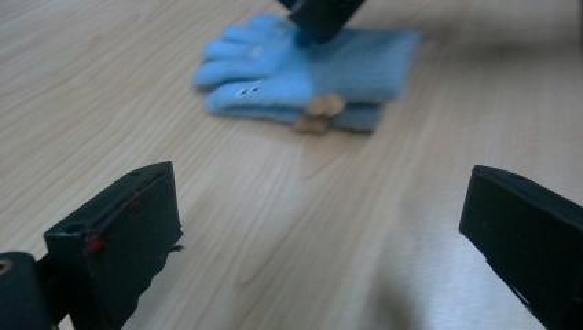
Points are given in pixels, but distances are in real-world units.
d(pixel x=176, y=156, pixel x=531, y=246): 6.1 inches
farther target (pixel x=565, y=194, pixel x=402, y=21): Pixel x=402, y=21
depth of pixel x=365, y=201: 5.6 inches
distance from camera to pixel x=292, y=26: 7.7 inches
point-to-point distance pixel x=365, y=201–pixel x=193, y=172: 3.5 inches
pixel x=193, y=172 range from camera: 6.2 inches
